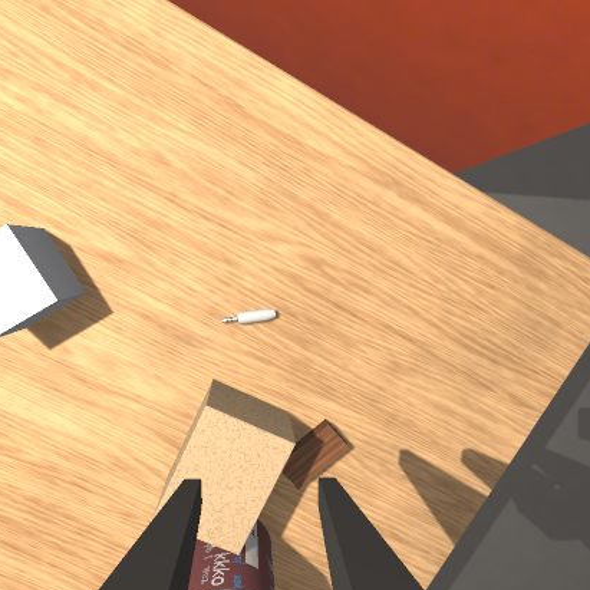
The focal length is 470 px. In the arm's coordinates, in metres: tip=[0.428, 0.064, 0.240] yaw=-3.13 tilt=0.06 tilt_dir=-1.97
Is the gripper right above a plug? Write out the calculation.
Plug: at (251, 316)
Where the gripper would land: (251, 342)
Error right in the image ≈ -0.001 m
Error up in the image ≈ 0.024 m
Image right, in the arm's axes = (cos(yaw), sin(yaw)) = (cos(-3.13), sin(-3.13)) = (-1.000, -0.012)
Image up, in the arm's axes = (-sin(yaw), cos(yaw)) = (0.012, -1.000)
Move = error right × image right + error up × image up = -0.001 × (-1.000, -0.012) + 0.024 × (0.012, -1.000) = (0.001, -0.024) m
Target = tip + move = (0.428, 0.064) + (0.001, -0.024) = (0.429, 0.040) m
Length of the move = √(0.001² + (-0.024)²) = 0.024 m
Lined up (within 0.02 m)? 0.024 ≥ 0.02, so no
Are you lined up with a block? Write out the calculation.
Block: at (315, 454)
Where the gripper would land: (251, 342)
Error right in the image ≈ 0.053 m
Error up in the image ≈ -0.096 m
Image right, in the arm's axes = (cos(yaw), sin(yaw)) = (cos(-3.13), sin(-3.13)) = (-1.000, -0.012)
Image up, in the arm's axes = (-sin(yaw), cos(yaw)) = (0.012, -1.000)
Move = error right × image right + error up × image up = 0.053 × (-1.000, -0.012) + (-0.096) × (0.012, -1.000) = (-0.054, 0.095) m
Target = tip + move = (0.428, 0.064) + (-0.054, 0.095) = (0.374, 0.159) m
Length of the move = √((-0.054)² + 0.095²) = 0.109 m
Lined up (within 0.02 m)? 0.109 ≥ 0.02, so no
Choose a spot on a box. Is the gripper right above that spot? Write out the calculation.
Box: at (231, 462)
Where the gripper would land: (251, 342)
Error right in the image ≈ -0.017 m
Error up in the image ≈ -0.075 m
Image right, in the arm's axes = (cos(yaw), sin(yaw)) = (cos(-3.13), sin(-3.13)) = (-1.000, -0.012)
Image up, in the arm's axes = (-sin(yaw), cos(yaw)) = (0.012, -1.000)
Move = error right × image right + error up × image up = -0.017 × (-1.000, -0.012) + (-0.075) × (0.012, -1.000) = (0.016, 0.075) m
Target = tip + move = (0.428, 0.064) + (0.016, 0.075) = (0.444, 0.139) m
Length of the move = √(0.016² + 0.075²) = 0.077 m
Lined up (within 0.02 m)? 0.077 ≥ 0.02, so no
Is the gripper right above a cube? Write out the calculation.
Cube: at (10, 280)
Where the gripper would land: (251, 342)
Error right in the image ≈ -0.166 m
Error up in the image ≈ 0.057 m
Image right, in the arm's axes = (cos(yaw), sin(yaw)) = (cos(-3.13), sin(-3.13)) = (-1.000, -0.012)
Image up, in the arm's axes = (-sin(yaw), cos(yaw)) = (0.012, -1.000)
Move = error right × image right + error up × image up = -0.166 × (-1.000, -0.012) + 0.057 × (0.012, -1.000) = (0.167, -0.055) m
Target = tip + move = (0.428, 0.064) + (0.167, -0.055) = (0.595, 0.009) m
Length of the move = √(0.167² + (-0.055)²) = 0.176 m
Lined up (within 0.02 m)? 0.176 ≥ 0.02, so no
